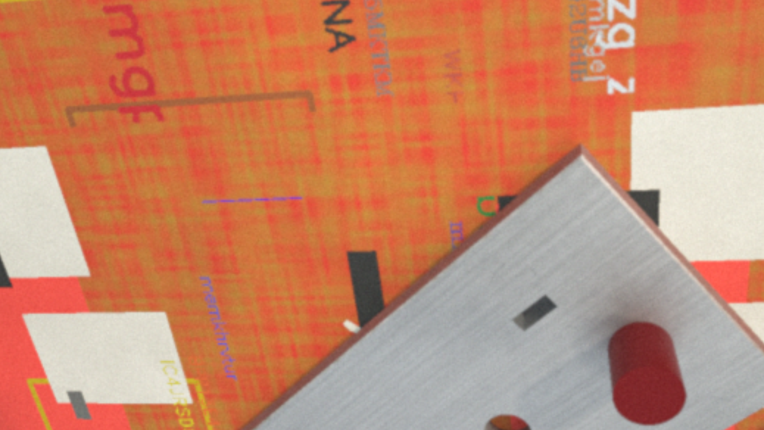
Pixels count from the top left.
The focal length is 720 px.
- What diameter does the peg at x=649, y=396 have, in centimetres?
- 1.4 centimetres
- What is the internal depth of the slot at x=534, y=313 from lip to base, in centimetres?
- 0.7 centimetres
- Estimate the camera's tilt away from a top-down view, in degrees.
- 26 deg
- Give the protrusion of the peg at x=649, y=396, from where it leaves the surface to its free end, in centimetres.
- 1.7 centimetres
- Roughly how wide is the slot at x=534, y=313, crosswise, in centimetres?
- 0.4 centimetres
